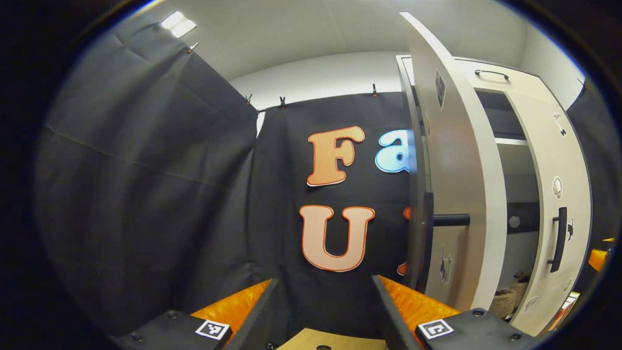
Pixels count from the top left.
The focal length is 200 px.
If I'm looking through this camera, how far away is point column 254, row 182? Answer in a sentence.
The estimated depth of point column 254, row 182 from the camera is 1033 mm.

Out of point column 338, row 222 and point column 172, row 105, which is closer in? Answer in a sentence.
In the depth comparison of point column 338, row 222 and point column 172, row 105, the closer one is point column 172, row 105.

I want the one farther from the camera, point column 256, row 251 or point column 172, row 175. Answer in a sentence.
Of the pair point column 256, row 251 and point column 172, row 175, the one farther out is point column 256, row 251.

